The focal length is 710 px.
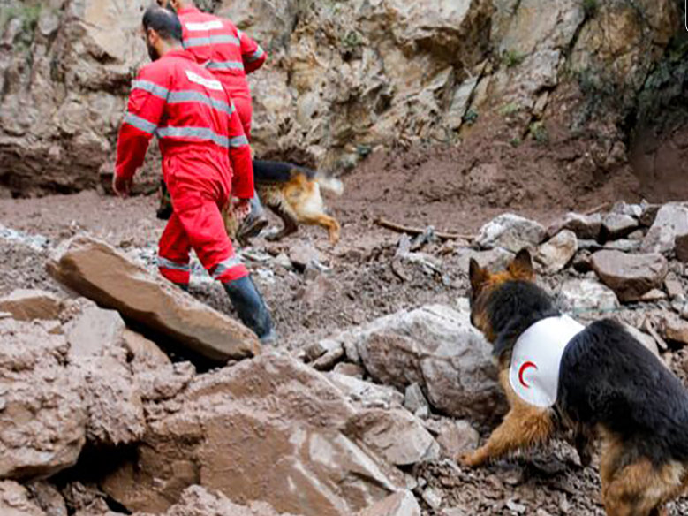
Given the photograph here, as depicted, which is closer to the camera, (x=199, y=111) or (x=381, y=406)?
(x=381, y=406)

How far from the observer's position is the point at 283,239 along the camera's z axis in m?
7.63

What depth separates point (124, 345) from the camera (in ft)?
11.4

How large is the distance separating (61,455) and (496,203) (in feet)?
27.5

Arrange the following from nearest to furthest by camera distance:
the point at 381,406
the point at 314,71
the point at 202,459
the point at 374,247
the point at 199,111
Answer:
the point at 202,459, the point at 381,406, the point at 199,111, the point at 374,247, the point at 314,71

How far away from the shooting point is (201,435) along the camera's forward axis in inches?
111

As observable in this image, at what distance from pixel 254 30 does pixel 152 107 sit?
6.28m

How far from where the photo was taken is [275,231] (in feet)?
25.8

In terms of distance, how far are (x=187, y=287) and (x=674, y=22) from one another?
8839 millimetres

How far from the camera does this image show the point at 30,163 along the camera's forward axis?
9.56 m

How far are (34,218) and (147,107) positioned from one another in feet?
16.4

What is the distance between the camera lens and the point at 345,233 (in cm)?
877

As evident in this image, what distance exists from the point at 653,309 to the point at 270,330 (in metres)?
2.41

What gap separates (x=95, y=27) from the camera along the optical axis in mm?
9586

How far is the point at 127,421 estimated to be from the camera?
9.01 feet

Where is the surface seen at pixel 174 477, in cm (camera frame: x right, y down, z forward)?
(-68, 88, 280)

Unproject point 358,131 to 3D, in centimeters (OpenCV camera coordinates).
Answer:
(21, -192, 1080)

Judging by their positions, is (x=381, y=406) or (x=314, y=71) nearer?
(x=381, y=406)

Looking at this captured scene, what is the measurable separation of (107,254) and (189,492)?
1.55m

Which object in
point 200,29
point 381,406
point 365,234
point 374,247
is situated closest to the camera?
point 381,406

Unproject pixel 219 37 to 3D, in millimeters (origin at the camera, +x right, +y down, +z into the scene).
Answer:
(-973, -1718, 5512)

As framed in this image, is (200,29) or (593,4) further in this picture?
(593,4)

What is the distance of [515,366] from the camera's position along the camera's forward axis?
10.9 ft
